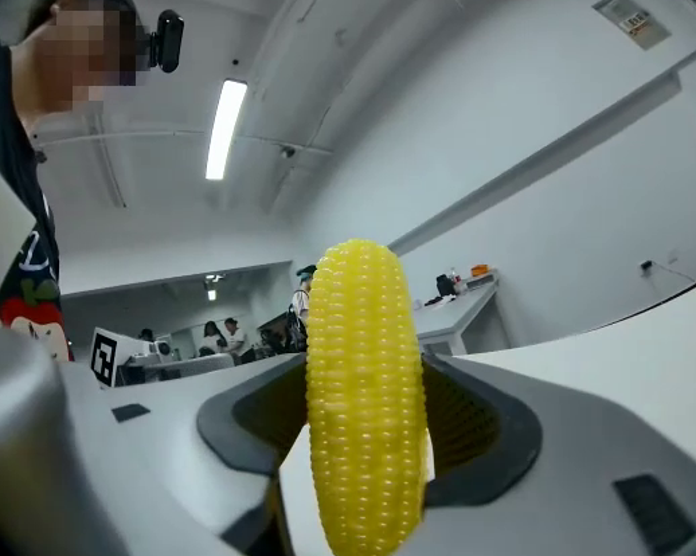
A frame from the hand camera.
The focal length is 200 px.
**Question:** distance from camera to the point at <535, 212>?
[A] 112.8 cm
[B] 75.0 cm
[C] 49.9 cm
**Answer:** [A]

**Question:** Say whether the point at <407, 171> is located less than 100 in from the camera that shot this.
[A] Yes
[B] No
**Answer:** [A]

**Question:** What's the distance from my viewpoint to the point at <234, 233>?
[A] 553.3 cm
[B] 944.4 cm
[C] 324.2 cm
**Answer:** [C]

